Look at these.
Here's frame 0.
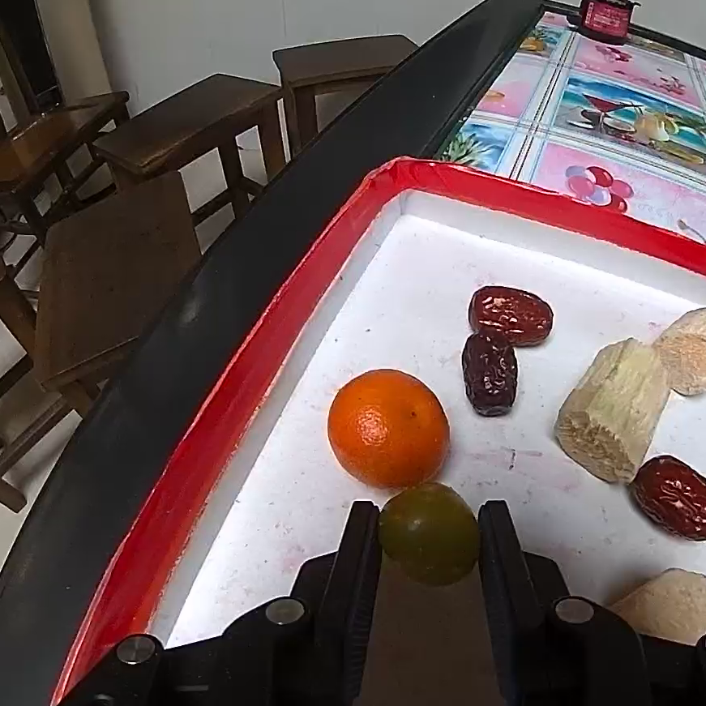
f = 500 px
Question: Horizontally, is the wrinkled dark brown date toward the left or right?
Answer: right

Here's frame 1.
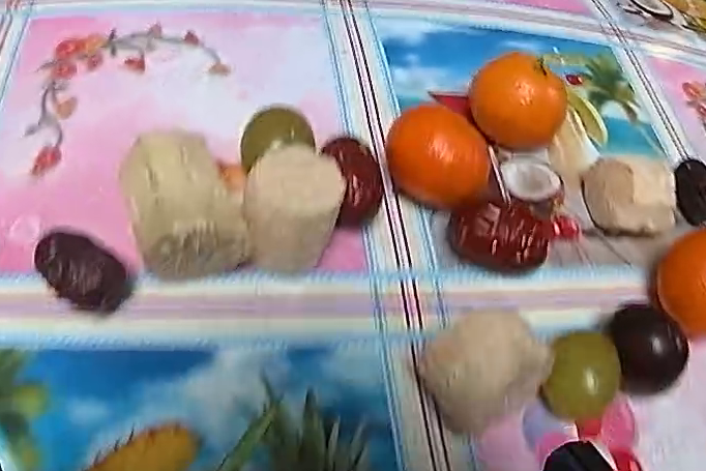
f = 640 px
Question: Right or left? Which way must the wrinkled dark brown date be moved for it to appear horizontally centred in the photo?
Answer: right

